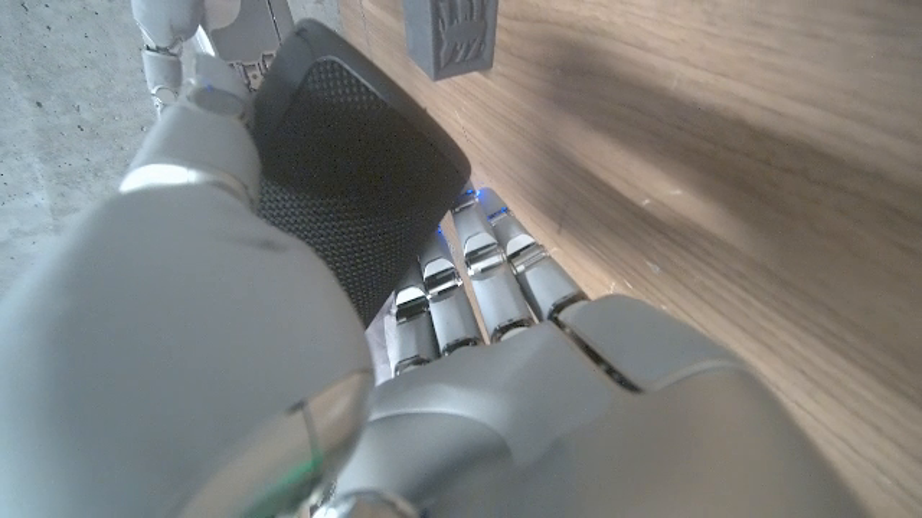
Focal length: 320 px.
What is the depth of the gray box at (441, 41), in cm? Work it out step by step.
Physical size ≈ 7.0 cm
Edges: (406, 41), (494, 41)
Size in pixels = 494 − 406 = 88 px
Distance = focal length × physical size / size in pixels = 320 × 7.0 / 88 = 25.5 cm
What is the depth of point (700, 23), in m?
0.130
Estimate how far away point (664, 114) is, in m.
0.153
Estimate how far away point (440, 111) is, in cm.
39.4
